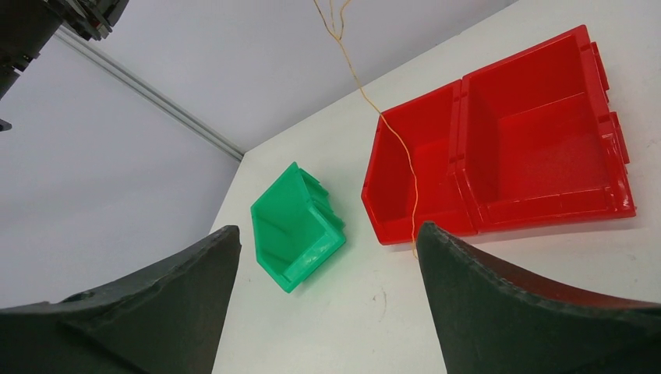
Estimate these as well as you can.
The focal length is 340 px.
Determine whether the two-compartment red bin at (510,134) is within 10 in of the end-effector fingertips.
No.
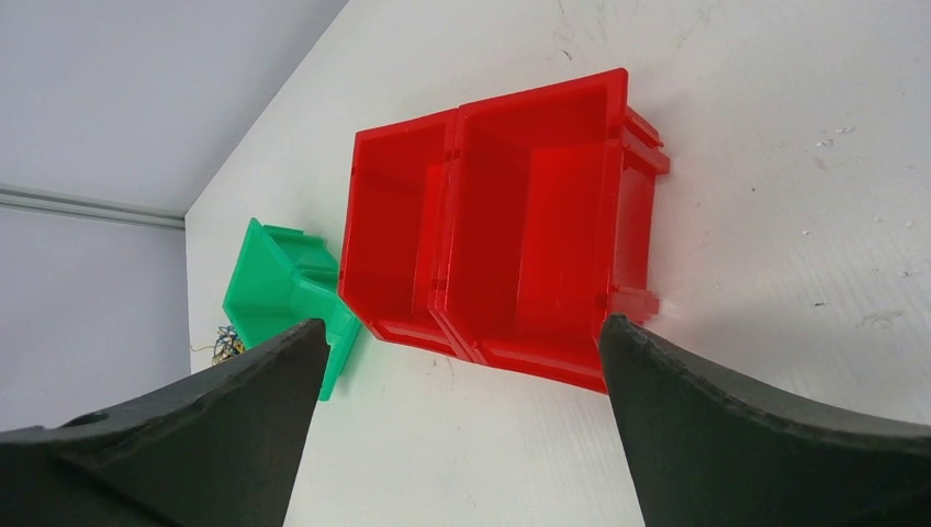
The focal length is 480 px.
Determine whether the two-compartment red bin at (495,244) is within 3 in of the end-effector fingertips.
No.
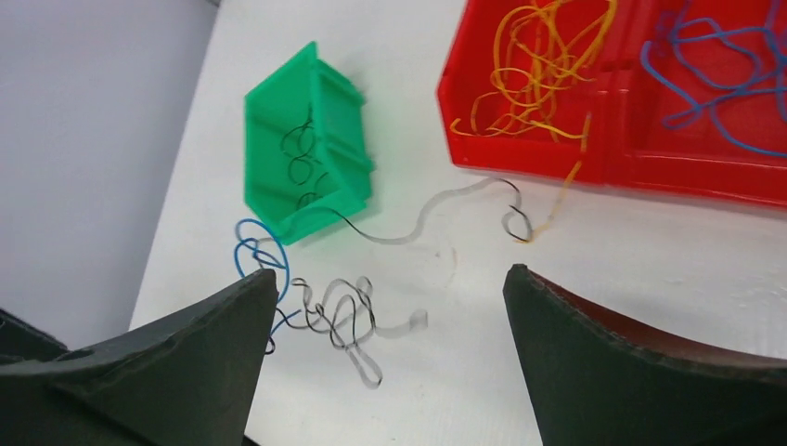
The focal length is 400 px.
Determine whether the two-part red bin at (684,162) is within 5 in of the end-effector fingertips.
No.
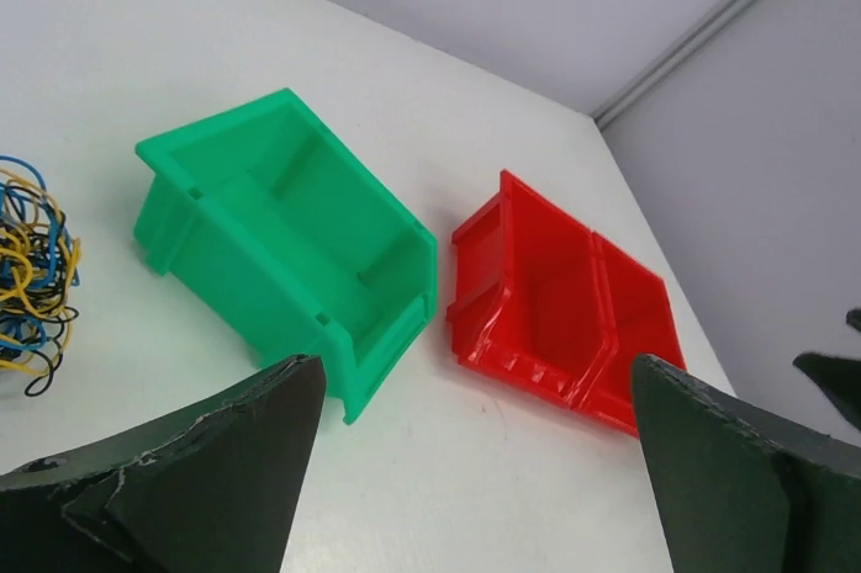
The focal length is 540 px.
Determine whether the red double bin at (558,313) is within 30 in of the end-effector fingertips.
Yes.
